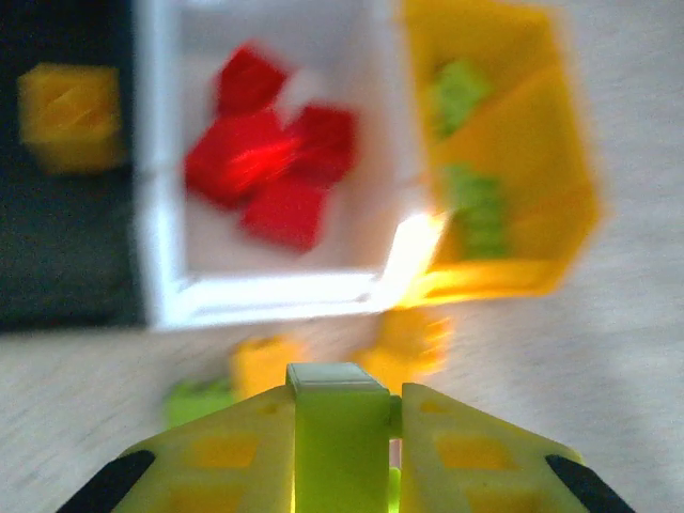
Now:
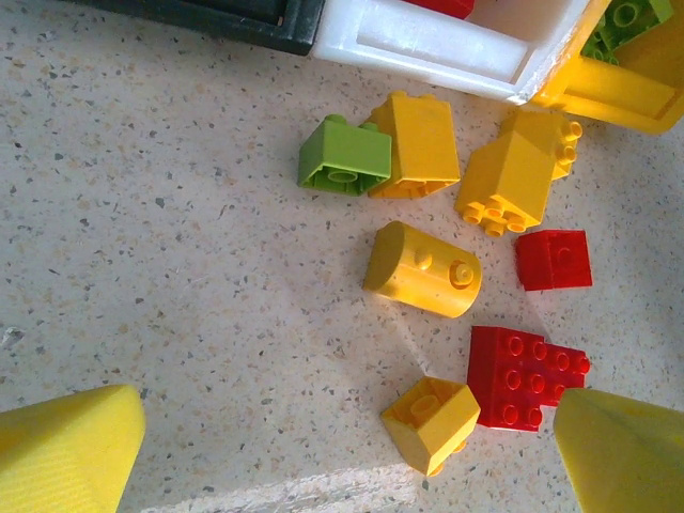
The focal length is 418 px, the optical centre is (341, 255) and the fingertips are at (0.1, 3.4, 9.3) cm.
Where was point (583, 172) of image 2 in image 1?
[477, 336]
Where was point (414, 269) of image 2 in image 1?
out of view
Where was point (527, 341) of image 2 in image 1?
out of view
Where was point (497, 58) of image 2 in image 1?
[344, 286]
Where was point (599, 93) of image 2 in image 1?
[467, 285]
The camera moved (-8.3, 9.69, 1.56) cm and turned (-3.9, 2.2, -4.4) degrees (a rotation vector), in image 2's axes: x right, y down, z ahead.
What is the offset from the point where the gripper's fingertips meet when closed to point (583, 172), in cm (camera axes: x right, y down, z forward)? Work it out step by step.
Same point in image 1: (477, 336)
Lens distortion: small
With the camera's turn undone = (477, 336) rotated by (3.9, -2.2, 4.4) degrees = (453, 315)
Disparity in y = 315 - 172 = 143 px
Pixels from centre = 315 - 255 = 60 px
Depth = (focal length · move down - pixels from centre · move ahead) / disparity = (418 · 9.69 - 60 · 1.56) / 143 = (4050.42 - 93.6) / 143 = 3956.82 / 143 = 27.7 cm
Right of the camera ≈ 16.2 cm
Down from the camera ≈ -5.6 cm
Offset = (right, down, depth) - fingertips = (16.2, -5.6, 27.7) - (0.1, 3.4, 9.3) = (16.1, -9.0, 18.4) cm
Between the fingers? no
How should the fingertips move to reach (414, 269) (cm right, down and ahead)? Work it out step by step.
Same point in image 1: out of view, so can't triangulate
Estimated depth ≈ 17.6 cm
Right of the camera = (x - centre x) · depth / focal length = (414 - 341) · 17.6 / 418 = 3.1 cm
Down from the camera = (y - centre y) · depth / focal length = (269 - 255) · 17.6 / 418 = 0.6 cm
Offset = (right, down, depth) - fingertips = (3.1, 0.6, 17.6) - (0.1, 3.4, 9.3) = (3.0, -2.8, 8.3) cm
Between the fingers? no
